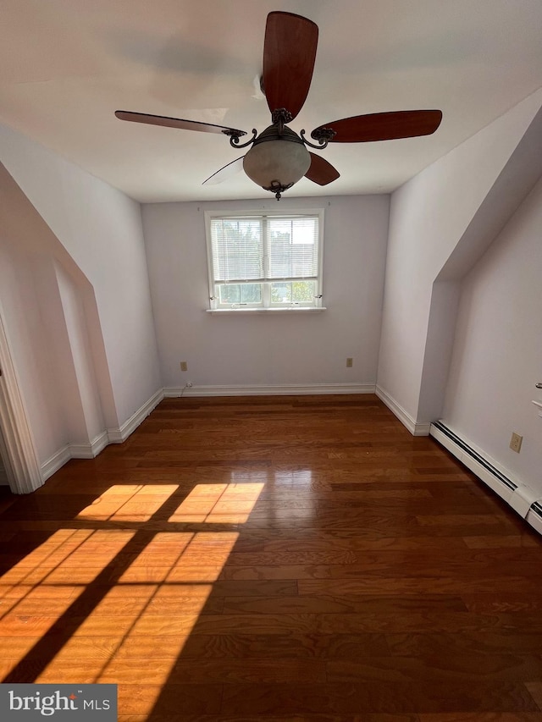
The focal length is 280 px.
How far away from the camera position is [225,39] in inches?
40.6

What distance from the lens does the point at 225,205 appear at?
120 inches

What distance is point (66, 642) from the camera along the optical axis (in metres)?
1.15

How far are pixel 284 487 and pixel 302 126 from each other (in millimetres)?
2296

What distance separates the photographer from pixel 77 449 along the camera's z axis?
2.38m

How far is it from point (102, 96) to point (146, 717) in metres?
2.48

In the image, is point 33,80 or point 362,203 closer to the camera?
point 33,80

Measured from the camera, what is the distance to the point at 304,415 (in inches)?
119

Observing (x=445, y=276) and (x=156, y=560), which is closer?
(x=156, y=560)

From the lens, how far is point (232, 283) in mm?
3242

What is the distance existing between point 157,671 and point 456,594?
131 centimetres

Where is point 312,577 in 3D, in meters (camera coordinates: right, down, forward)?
(0.20, 1.07, 1.39)

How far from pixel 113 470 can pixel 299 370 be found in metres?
2.16

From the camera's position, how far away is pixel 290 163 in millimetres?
1108

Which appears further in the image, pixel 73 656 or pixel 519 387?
pixel 519 387

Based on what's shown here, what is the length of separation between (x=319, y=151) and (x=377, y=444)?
2.31 meters

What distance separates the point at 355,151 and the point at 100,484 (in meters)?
2.97

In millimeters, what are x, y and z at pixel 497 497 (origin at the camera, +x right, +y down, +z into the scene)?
(1494, 899, 1863)

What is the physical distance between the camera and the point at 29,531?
168 cm

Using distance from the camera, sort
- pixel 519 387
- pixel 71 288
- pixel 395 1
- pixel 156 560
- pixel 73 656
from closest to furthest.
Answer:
pixel 395 1 < pixel 73 656 < pixel 156 560 < pixel 519 387 < pixel 71 288

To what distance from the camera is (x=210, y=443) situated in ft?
8.41

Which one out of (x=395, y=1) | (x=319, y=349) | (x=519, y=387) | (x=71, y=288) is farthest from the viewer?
(x=319, y=349)

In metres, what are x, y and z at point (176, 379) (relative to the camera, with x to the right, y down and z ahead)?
(-1.18, 0.23, 3.54)
